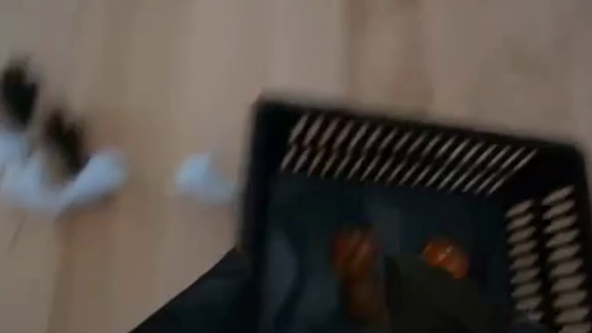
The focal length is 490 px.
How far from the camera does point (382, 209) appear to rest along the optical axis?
0.26 metres

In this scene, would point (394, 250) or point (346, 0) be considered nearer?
point (394, 250)

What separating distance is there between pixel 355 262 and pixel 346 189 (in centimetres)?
4.1

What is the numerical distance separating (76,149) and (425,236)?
0.18 meters

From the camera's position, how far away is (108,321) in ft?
0.70

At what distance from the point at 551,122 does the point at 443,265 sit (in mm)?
128

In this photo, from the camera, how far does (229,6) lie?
0.958ft

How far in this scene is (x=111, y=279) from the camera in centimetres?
22.2

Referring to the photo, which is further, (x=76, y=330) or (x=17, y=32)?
(x=17, y=32)

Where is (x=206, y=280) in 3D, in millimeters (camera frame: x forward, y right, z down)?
(86, -16, 20)

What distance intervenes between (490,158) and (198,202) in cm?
14.3

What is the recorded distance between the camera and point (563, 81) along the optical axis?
1.036 feet

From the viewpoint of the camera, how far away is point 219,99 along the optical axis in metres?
0.27

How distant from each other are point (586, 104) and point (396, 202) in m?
0.15

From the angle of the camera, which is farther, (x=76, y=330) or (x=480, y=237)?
(x=480, y=237)

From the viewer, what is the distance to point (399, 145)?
0.755 feet

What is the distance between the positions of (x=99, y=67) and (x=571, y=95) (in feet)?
0.93

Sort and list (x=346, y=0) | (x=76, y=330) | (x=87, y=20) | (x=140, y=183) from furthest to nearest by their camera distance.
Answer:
1. (x=346, y=0)
2. (x=87, y=20)
3. (x=140, y=183)
4. (x=76, y=330)

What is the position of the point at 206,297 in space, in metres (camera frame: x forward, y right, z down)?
(0.079, -0.015, 0.021)

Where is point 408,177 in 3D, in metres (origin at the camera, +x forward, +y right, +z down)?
(0.252, 0.057, 0.006)

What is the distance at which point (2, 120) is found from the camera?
0.789ft

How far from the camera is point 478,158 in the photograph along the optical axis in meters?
0.24

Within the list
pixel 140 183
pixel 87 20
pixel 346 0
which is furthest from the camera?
pixel 346 0
